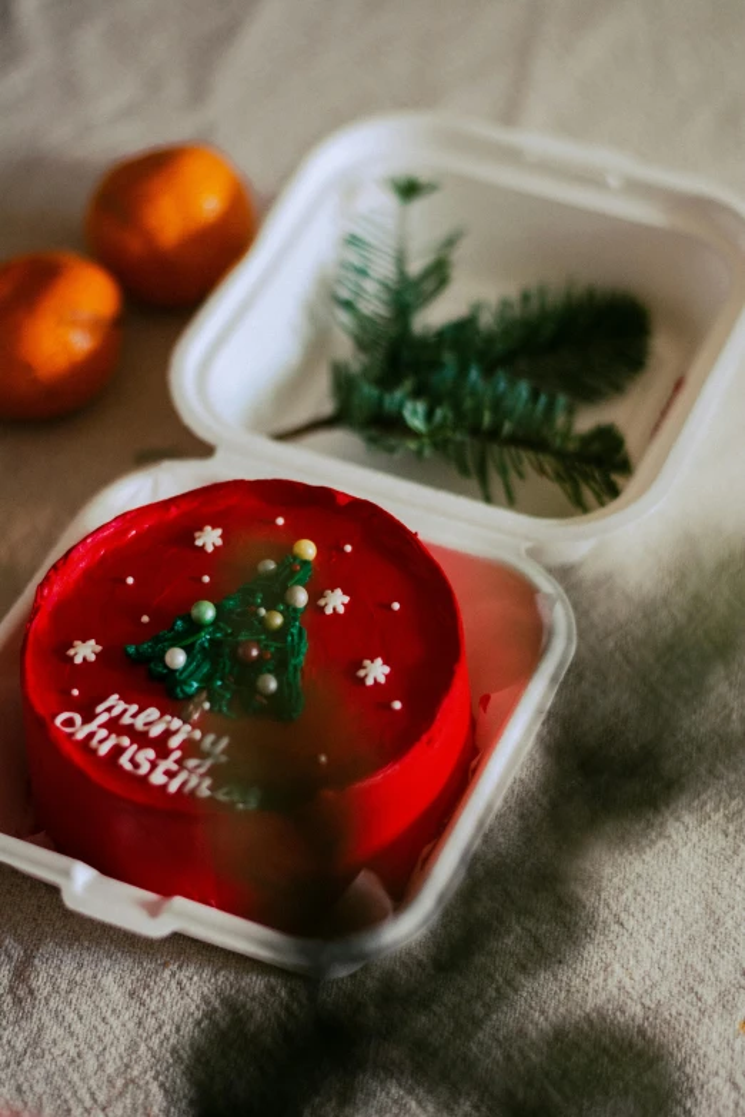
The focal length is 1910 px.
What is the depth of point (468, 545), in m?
0.538
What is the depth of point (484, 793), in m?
0.478
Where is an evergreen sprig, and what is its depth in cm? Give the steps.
Pixel: (478, 365)
Edge pixels: (336, 291), (630, 462)
Apparent size = sqrt((630 - 336)^2 + (462 - 291)^2) = 340 px
True size: about 10.9 cm
Depth = focal length * true size / apparent size = 1910 * 10.9 / 340 = 61.2 cm
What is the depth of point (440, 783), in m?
0.488
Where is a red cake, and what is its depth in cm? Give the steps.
Pixel: (246, 699)
Edge pixels: (27, 695), (468, 704)
Apparent size = sqrt((468 - 27)^2 + (704 - 695)^2) = 441 px
True size: about 11.1 cm
Depth = focal length * true size / apparent size = 1910 * 11.1 / 441 = 48.1 cm
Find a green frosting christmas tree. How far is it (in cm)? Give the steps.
Pixel: (240, 644)
Edge pixels: (170, 695), (314, 557)
Apparent size = sqrt((314 - 170)^2 + (695 - 557)^2) = 199 px
True size: about 5.1 cm
Depth = focal length * true size / apparent size = 1910 * 5.1 / 199 = 48.9 cm
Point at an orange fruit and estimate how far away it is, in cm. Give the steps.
Pixel: (171, 223)
Edge pixels: (97, 256), (246, 189)
Apparent size = sqrt((246 - 97)^2 + (256 - 189)^2) = 163 px
True size: about 5.4 cm
Depth = focal length * true size / apparent size = 1910 * 5.4 / 163 = 63.3 cm
